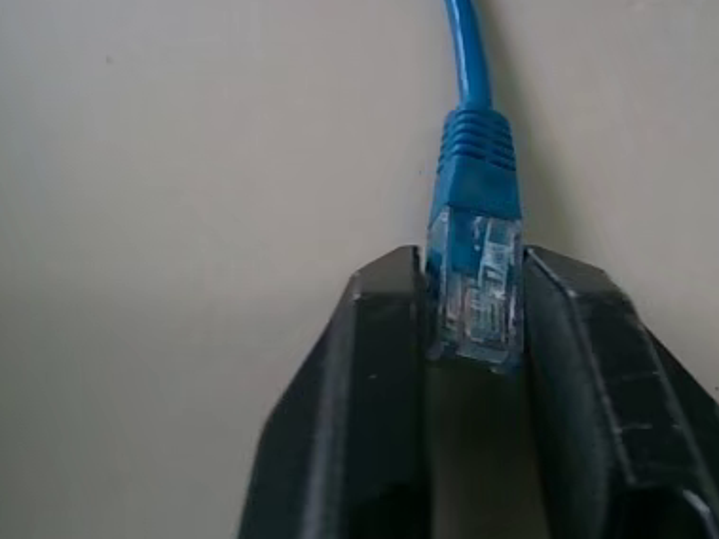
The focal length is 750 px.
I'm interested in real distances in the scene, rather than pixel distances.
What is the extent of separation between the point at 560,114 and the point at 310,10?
0.150 ft

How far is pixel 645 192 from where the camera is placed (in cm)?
10.9

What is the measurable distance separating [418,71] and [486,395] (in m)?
0.05

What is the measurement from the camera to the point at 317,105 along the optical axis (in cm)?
11.8

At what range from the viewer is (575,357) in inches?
2.78

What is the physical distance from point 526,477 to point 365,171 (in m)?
0.05

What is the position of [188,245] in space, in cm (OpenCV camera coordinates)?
(-2.5, -0.4, 11.1)

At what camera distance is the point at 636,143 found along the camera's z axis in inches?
4.41

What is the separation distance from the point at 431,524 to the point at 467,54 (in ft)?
0.24

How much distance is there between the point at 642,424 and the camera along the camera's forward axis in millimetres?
64

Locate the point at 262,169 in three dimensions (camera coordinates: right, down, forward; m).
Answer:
(-0.015, -0.015, 0.115)

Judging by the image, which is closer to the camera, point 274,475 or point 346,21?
point 274,475

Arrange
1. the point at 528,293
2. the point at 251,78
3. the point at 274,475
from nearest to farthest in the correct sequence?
the point at 274,475 → the point at 528,293 → the point at 251,78

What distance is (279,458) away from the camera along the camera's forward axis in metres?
0.07

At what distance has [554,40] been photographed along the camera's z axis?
0.12m

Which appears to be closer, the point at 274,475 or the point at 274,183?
the point at 274,475

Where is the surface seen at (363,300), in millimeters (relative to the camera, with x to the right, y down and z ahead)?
(0, 3, 80)

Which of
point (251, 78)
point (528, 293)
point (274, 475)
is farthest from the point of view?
point (251, 78)

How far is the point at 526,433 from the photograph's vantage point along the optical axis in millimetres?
95

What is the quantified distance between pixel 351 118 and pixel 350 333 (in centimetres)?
5.1

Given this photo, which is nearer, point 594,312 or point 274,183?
point 594,312

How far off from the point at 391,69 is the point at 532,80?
0.074ft

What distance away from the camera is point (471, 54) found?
114mm
